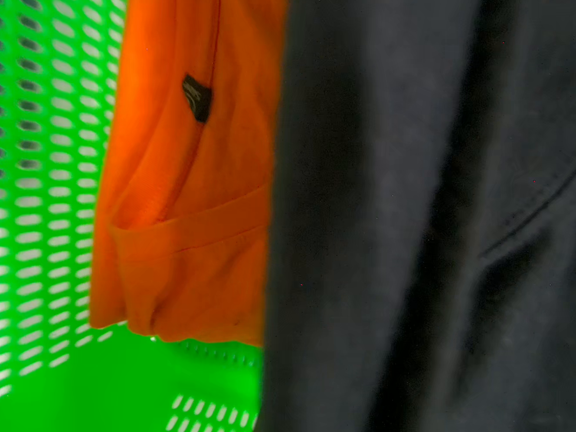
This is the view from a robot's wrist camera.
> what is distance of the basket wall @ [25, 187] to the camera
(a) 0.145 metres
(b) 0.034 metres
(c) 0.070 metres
a
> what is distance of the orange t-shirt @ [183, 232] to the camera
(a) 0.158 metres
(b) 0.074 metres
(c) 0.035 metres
a
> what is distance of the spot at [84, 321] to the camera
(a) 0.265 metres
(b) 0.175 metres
b
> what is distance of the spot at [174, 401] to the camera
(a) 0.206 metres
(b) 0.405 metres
a
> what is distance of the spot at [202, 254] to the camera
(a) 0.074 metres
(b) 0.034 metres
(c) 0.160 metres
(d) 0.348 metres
c
